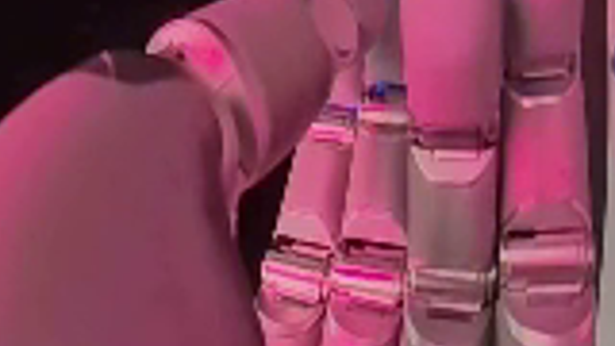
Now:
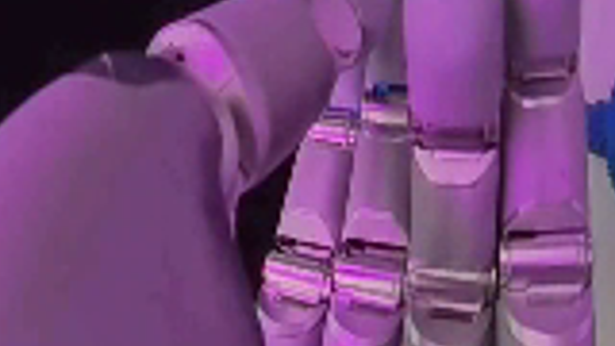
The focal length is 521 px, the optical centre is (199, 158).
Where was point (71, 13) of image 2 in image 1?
out of view
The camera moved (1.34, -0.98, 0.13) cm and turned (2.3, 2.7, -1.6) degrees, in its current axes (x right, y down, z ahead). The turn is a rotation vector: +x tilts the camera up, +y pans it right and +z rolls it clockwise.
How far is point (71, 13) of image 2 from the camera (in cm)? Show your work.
Same point in image 1: out of view, so can't triangulate
Depth: about 73.7 cm
